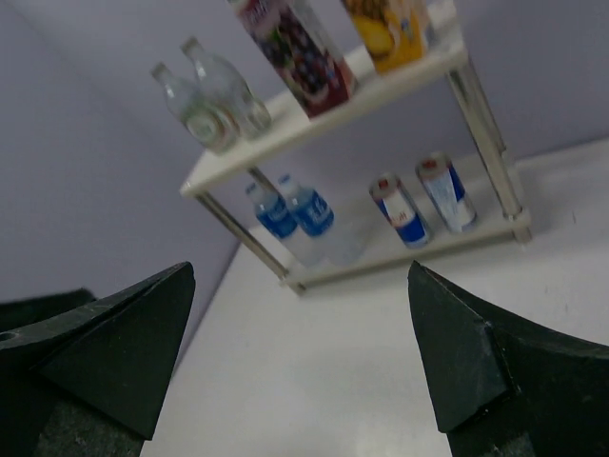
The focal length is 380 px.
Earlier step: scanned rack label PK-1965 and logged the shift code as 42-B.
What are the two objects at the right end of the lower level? Drink cans
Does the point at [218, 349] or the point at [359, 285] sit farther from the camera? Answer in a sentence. Of the point at [218, 349] and the point at [359, 285], the one with the larger depth is the point at [218, 349].
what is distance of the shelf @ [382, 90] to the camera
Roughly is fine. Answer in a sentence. The picture puts the shelf @ [382, 90] at a depth of 455 mm.
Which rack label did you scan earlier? PK-1965
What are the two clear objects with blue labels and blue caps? Plastic water bottles
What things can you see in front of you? A two-tier rack, bottles, cans and cartons
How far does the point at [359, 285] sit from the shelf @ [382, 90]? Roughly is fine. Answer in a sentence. A string stretched from the shelf @ [382, 90] to the point at [359, 285] would measure 411 mm.
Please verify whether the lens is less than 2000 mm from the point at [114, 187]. yes
